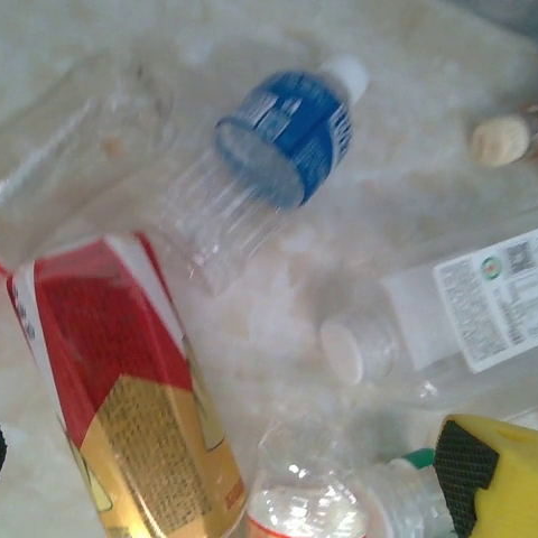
Operator: Stitching this image onto the left end of a panorama, would the yellow cap near (502, 139) sit nearer the stitch line than the far edge?
Robot: yes
Operator: With 12 o'clock as straight ahead, which is closer to the direction of the yellow cap near (502, 139) for a viewer at the camera looking where it looks: 3 o'clock or 9 o'clock?
Robot: 3 o'clock
